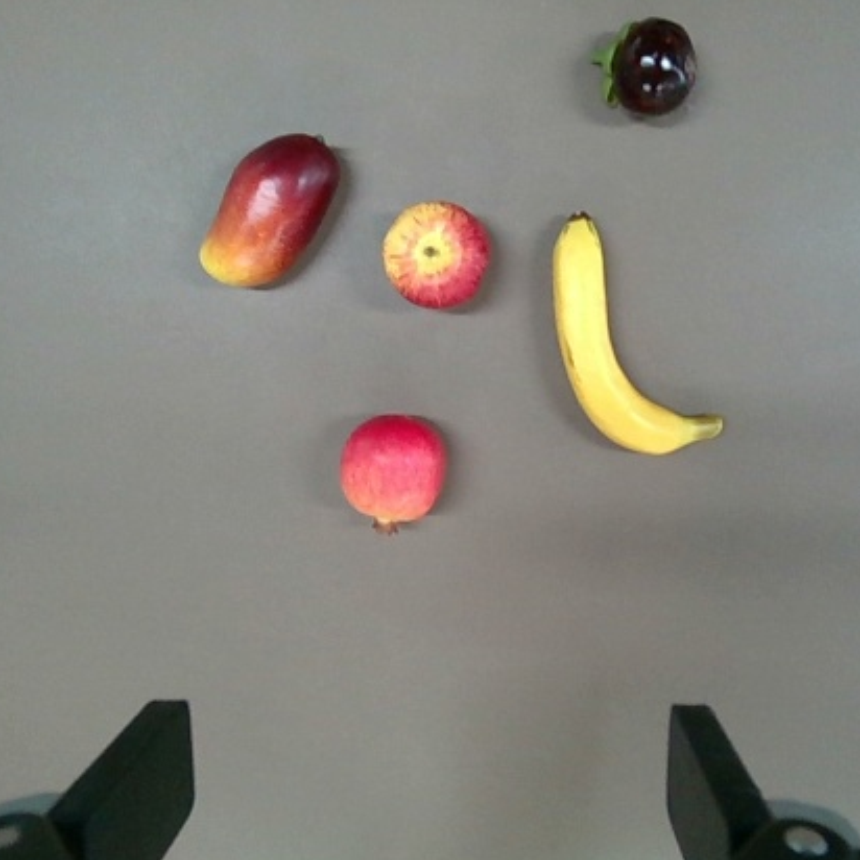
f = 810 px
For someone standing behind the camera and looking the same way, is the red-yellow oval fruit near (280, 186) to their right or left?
left
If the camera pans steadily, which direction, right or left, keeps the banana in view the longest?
right
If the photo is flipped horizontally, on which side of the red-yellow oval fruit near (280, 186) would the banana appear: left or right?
left
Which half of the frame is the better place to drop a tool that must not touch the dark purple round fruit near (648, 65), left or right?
left
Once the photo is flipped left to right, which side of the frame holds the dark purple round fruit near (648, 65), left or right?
left
